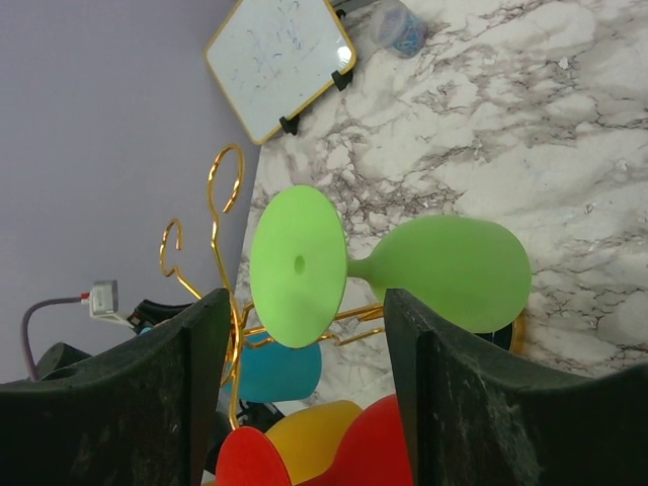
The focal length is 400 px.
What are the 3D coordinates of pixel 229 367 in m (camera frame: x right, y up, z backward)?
(-0.067, -0.084, -0.275)

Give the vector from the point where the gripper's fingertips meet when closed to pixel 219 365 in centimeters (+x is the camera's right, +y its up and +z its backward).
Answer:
(-2.8, -2.1, 1.9)

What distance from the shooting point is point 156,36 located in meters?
0.727

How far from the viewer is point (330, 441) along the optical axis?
1.046 feet

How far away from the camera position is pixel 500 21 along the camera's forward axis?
0.451 metres

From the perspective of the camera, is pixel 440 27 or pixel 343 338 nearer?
pixel 440 27

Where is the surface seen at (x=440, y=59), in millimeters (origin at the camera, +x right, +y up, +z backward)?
(148, 239, -510)

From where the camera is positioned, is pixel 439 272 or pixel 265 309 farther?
pixel 439 272

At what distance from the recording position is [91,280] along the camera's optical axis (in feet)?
2.410

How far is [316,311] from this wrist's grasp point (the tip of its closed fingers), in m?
0.027

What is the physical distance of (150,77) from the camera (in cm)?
73.3

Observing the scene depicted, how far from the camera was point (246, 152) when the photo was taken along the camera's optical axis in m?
0.877

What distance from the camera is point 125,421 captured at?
68 millimetres

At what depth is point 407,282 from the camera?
217 mm

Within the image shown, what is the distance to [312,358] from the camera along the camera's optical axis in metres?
0.406

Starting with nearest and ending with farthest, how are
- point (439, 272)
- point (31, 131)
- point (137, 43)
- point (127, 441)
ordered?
point (127, 441)
point (439, 272)
point (31, 131)
point (137, 43)

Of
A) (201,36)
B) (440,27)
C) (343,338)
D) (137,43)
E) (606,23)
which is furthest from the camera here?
(201,36)

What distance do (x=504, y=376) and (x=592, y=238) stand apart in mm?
361

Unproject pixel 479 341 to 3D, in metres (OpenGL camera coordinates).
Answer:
(0.036, -0.023, -0.094)

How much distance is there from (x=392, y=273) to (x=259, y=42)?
0.617 metres

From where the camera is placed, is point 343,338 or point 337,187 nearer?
point 343,338

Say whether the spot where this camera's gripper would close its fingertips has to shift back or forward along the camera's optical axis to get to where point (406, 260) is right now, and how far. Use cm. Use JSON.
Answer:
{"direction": "forward", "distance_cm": 7.3}

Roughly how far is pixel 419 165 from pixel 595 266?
0.239 m

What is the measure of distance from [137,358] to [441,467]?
0.223ft

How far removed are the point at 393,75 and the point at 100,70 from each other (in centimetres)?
50.4

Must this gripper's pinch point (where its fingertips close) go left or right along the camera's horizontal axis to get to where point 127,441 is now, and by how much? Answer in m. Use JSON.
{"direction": "left", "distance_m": 0.028}

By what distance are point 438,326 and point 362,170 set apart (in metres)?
0.517
